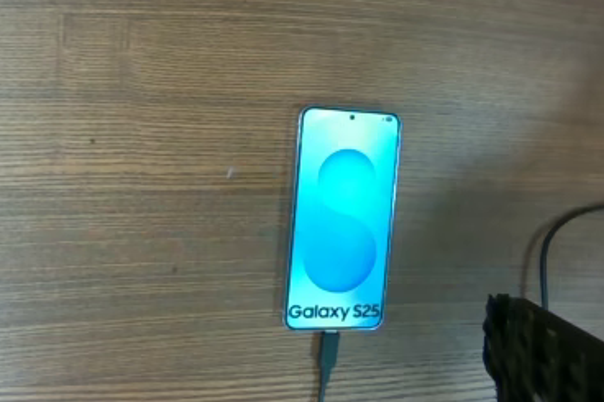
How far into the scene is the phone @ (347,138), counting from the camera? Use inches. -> 13.6 inches
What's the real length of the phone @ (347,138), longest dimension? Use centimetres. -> 14.4 centimetres
